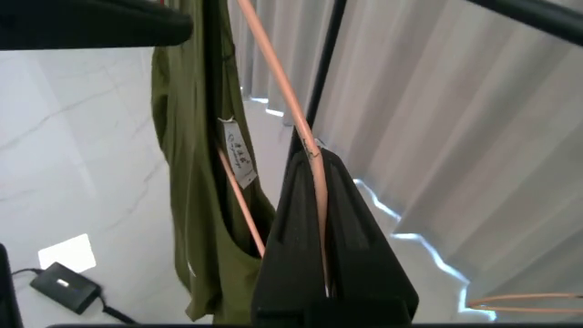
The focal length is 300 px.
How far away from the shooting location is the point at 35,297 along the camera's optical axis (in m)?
0.981

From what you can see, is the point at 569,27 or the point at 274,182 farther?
the point at 274,182

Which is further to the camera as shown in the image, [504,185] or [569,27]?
[504,185]

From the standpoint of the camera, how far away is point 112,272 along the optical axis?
3.563ft

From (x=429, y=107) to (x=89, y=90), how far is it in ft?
6.218

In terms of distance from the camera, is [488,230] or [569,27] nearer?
[569,27]

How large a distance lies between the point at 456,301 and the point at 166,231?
1.281m

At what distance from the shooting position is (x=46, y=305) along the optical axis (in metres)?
0.970

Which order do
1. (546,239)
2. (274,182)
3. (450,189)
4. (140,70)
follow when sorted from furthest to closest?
1. (140,70)
2. (274,182)
3. (450,189)
4. (546,239)

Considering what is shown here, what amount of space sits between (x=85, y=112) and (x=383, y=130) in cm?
161.8

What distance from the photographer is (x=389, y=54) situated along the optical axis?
1198 millimetres

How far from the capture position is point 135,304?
1.027m

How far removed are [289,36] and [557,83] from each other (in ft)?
3.986

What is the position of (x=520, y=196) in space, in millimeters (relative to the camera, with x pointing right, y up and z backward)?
(805, -111, -1017)

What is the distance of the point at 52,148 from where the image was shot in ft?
4.651

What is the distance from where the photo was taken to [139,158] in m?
1.510

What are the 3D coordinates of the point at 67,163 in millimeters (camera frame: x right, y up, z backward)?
(-1045, 4, -1378)

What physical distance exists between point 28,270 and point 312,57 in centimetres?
150.2

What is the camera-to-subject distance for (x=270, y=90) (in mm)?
1928

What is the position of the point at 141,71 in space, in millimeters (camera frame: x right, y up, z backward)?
(-1029, 647, -2043)

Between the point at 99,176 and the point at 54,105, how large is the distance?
63.3 centimetres

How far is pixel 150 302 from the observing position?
1.044m

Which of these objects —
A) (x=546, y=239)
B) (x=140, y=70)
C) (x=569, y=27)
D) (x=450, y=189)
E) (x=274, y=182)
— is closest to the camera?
(x=569, y=27)
